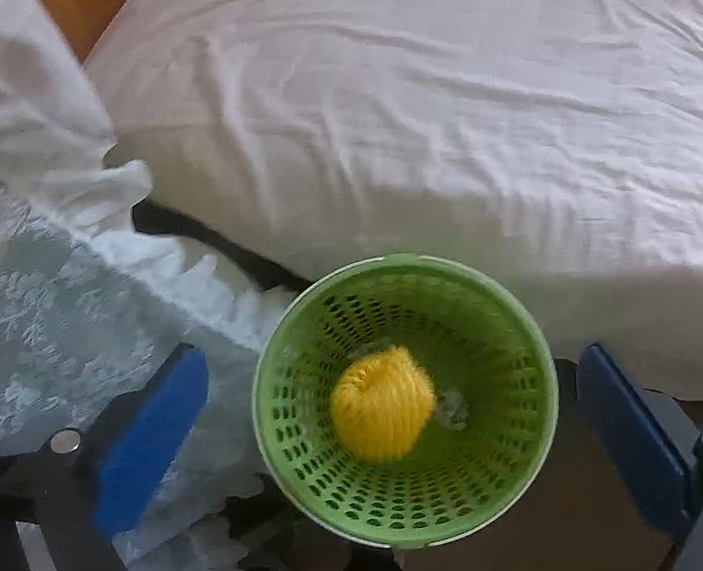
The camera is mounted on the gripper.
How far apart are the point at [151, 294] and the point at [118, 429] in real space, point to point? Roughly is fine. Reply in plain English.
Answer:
Close to 0.28m.
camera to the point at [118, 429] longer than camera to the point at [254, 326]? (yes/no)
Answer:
no
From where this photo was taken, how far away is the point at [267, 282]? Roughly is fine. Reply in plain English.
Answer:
Roughly 0.59m.
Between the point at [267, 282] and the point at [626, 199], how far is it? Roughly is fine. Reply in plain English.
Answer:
~0.45m
